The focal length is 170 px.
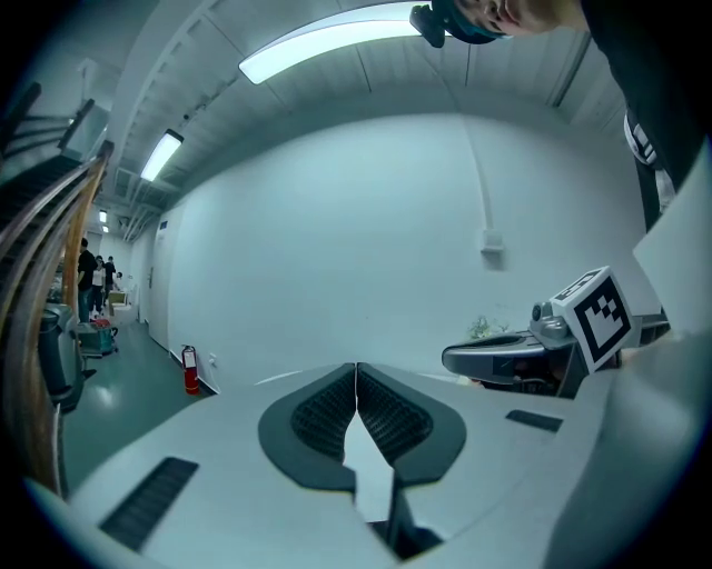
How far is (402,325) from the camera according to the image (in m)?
0.71

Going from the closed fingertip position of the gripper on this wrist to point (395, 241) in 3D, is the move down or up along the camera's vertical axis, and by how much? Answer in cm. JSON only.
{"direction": "up", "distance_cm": 22.9}

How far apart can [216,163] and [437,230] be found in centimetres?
249.4

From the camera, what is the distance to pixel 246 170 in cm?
120.4

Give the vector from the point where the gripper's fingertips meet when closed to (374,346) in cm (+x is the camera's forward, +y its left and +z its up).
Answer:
(62.8, -8.5, -24.9)

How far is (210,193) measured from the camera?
54.82 inches

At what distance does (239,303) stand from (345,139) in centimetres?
130.8

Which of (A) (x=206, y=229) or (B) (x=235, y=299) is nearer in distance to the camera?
(B) (x=235, y=299)

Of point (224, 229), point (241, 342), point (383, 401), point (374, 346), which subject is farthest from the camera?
point (224, 229)

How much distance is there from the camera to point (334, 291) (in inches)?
32.38

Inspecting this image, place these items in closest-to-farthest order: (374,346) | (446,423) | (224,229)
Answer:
1. (446,423)
2. (374,346)
3. (224,229)

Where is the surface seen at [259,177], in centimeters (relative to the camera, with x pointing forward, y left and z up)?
(111.8, 74.5, 81.6)

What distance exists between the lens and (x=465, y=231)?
0.66m

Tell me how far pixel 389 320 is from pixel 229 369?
50.11 inches

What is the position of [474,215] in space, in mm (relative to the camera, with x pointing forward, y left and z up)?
(645, -546, 296)

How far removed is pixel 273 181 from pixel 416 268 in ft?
3.72

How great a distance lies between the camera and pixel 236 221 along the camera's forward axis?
1144mm

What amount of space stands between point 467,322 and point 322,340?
0.68m

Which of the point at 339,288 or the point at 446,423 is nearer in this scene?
the point at 446,423

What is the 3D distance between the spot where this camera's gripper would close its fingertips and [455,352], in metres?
0.11

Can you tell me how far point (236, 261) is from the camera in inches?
42.96

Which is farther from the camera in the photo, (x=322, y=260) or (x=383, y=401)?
(x=322, y=260)

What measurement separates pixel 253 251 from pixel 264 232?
0.15m

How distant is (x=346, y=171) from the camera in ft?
2.85

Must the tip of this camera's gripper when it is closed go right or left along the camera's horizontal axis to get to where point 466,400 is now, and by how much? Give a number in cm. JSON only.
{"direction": "right", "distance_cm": 3.8}

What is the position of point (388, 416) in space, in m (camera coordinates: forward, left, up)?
(0.071, -0.017, -0.069)

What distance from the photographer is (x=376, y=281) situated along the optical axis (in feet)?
2.50
